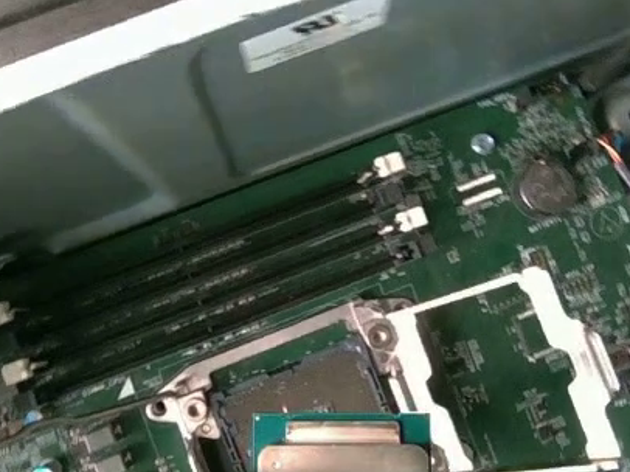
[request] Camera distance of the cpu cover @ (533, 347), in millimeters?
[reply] 226 mm
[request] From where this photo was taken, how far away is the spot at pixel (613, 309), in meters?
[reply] 0.230 m
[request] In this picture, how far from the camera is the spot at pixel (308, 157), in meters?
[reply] 0.226 m
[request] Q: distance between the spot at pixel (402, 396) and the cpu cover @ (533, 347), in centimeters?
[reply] 5.3 cm
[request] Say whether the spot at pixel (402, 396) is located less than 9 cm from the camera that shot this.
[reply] No
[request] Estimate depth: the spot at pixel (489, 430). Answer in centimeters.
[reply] 22.2 cm
